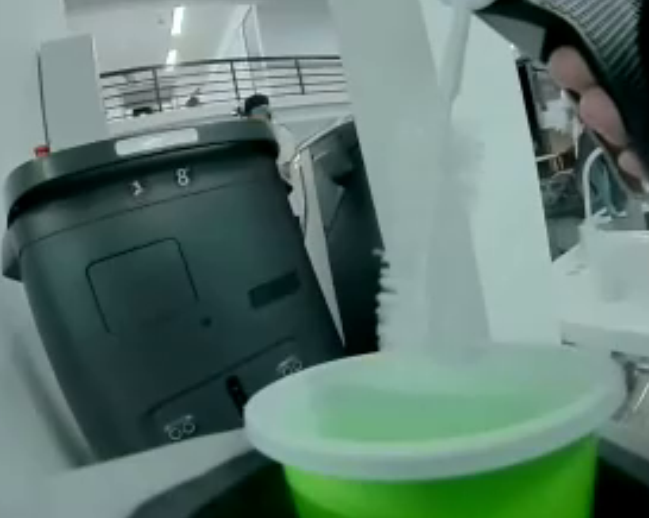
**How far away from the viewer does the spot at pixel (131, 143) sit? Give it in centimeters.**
54 cm.

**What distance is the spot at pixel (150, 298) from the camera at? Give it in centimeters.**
61 cm.

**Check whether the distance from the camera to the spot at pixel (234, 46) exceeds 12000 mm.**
No.

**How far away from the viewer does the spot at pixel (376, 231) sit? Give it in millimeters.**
892 mm.

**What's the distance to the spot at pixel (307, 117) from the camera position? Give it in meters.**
4.46 m.

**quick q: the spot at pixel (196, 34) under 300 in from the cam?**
Yes.

